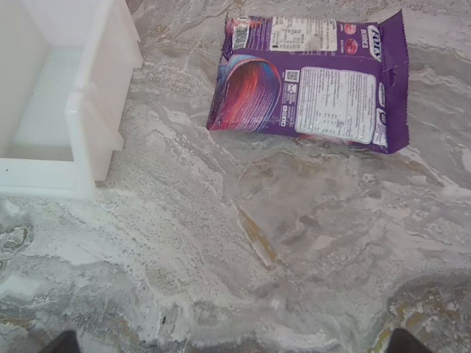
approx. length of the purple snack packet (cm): 16
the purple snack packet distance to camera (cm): 26
